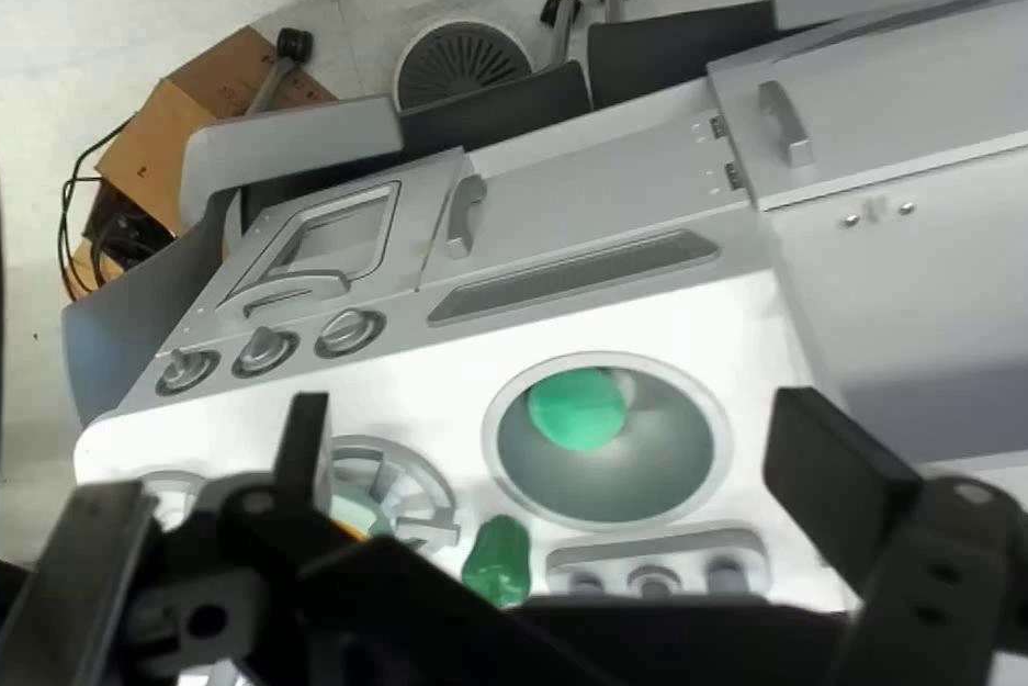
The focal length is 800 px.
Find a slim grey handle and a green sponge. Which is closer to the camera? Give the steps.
Slim grey handle: pixel (777, 103), depth ≈ 59.7 cm
Green sponge: pixel (572, 400), depth ≈ 53.7 cm
Compare the depths: 53.7 < 59.7
Closer to the camera: green sponge
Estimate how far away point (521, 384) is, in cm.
52.5
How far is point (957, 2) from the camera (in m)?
0.61
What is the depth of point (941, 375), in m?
0.54
